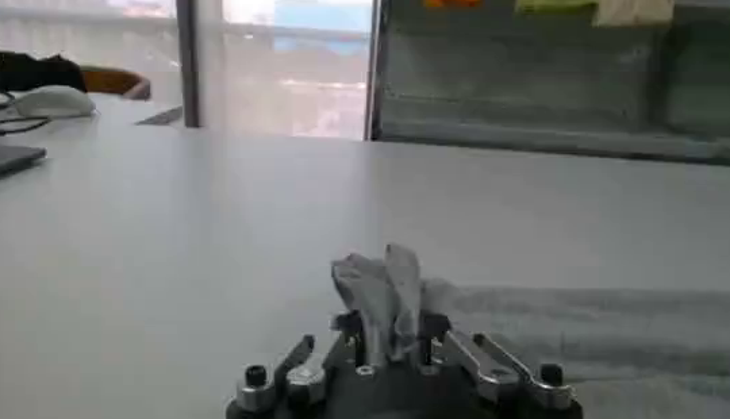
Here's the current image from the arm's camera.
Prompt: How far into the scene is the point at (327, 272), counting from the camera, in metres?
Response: Approximately 0.273m.

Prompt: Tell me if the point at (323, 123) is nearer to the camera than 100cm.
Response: No

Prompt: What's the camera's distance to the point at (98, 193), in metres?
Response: Around 0.366m.

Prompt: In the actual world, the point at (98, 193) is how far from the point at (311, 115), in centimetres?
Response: Roughly 147.0cm.

